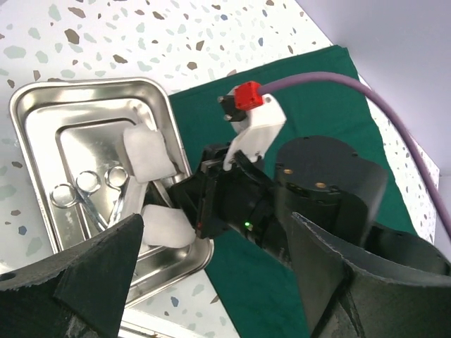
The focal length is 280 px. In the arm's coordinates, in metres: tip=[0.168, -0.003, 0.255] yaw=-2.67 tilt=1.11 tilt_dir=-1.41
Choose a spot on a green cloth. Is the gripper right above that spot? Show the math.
Green cloth: pixel (257, 290)
Spot straight below the gripper: (120, 219)
Offset right in the picture ≈ 0.223 m
Offset up in the picture ≈ -0.115 m
Picture right, in the arm's axes = (cos(yaw), sin(yaw)) = (cos(-2.67), sin(-2.67)) = (-0.891, -0.454)
Picture up, in the arm's axes = (-sin(yaw), cos(yaw)) = (0.454, -0.891)
Move = offset right × picture right + offset up × picture up = 0.223 × (-0.891, -0.454) + (-0.115) × (0.454, -0.891) = (-0.251, 0.001) m
Target = tip + move = (0.168, -0.003) + (-0.251, 0.001) = (-0.083, -0.002) m
Length of the move = √((-0.251)² + 0.001²) = 0.251 m
Lined up (within 0.02 m)? 0.251 ≥ 0.02, so no
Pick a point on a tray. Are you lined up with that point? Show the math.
Tray: pixel (71, 123)
Spot straight below the gripper: (120, 219)
Offset right in the picture ≈ -0.068 m
Offset up in the picture ≈ 0.114 m
Picture right, in the arm's axes = (cos(yaw), sin(yaw)) = (cos(-2.67), sin(-2.67)) = (-0.891, -0.454)
Picture up, in the arm's axes = (-sin(yaw), cos(yaw)) = (0.454, -0.891)
Move = offset right × picture right + offset up × picture up = -0.068 × (-0.891, -0.454) + 0.114 × (0.454, -0.891) = (0.112, -0.071) m
Target = tip + move = (0.168, -0.003) + (0.112, -0.071) = (0.280, -0.074) m
Length of the move = √(0.112² + (-0.071)²) = 0.133 m
Lined up (within 0.02 m)? 0.133 ≥ 0.02, so no
